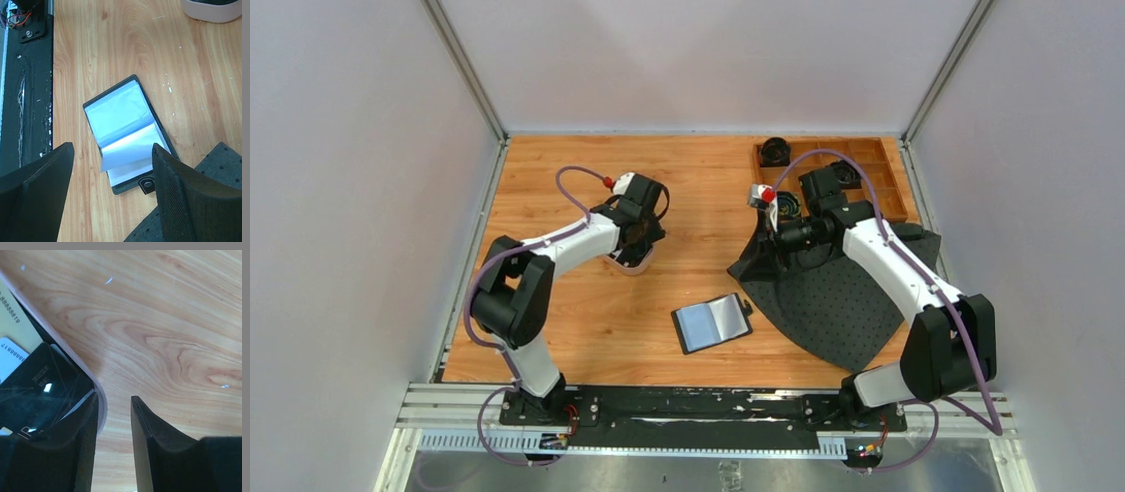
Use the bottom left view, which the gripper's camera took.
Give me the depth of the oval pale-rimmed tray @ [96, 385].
Depth: 0.177 m.
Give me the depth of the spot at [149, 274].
Depth: 0.185 m.
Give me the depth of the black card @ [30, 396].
Depth: 0.160 m.
